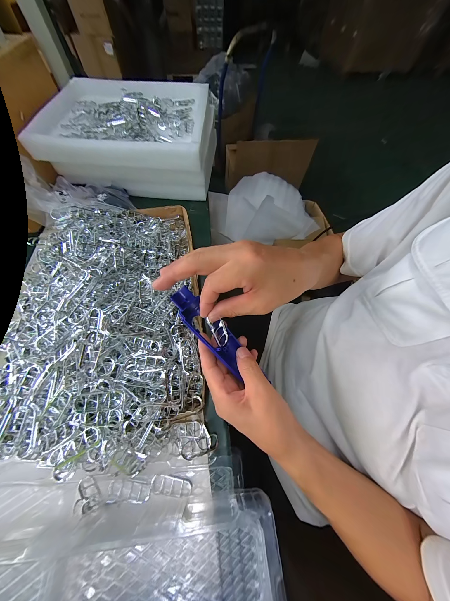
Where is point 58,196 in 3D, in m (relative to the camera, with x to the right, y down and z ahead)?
(-0.352, -0.219, 0.410)

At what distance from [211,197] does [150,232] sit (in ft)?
2.61

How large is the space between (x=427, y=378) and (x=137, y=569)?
0.36 meters

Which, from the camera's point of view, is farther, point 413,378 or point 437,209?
point 413,378

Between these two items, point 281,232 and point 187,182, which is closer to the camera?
point 187,182

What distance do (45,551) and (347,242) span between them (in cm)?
53.1

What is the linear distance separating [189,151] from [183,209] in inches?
4.39

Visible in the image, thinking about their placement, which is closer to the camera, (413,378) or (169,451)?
(413,378)

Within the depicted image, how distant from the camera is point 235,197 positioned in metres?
1.11

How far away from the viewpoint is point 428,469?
0.19 metres

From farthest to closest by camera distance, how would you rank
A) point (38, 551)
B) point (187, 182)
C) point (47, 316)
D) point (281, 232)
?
point (281, 232) → point (187, 182) → point (47, 316) → point (38, 551)

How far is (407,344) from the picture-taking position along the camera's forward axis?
234 millimetres

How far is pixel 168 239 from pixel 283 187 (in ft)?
3.19

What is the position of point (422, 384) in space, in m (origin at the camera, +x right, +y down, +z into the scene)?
(0.219, 0.094, 0.215)

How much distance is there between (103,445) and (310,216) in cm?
124.3

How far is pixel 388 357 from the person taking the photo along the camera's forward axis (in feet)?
0.81

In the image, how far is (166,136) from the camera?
0.44m

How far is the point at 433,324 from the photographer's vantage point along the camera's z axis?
20.7cm

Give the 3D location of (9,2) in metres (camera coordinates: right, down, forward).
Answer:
(-0.472, -0.652, 0.424)

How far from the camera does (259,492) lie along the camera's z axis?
0.739 ft

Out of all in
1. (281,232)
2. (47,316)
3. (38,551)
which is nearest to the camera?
(38,551)

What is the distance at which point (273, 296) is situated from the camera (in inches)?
7.86

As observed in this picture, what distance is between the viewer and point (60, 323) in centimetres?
26.2
